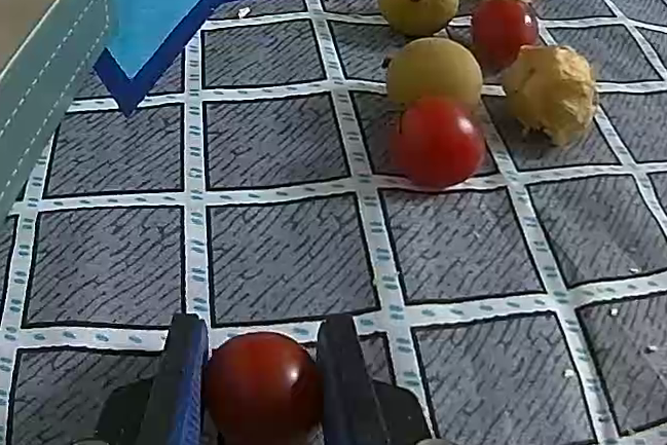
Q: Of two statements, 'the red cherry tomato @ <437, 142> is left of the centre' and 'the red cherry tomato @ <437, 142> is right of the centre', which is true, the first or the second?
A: the second
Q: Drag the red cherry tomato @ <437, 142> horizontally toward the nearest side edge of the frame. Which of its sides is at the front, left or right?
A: right
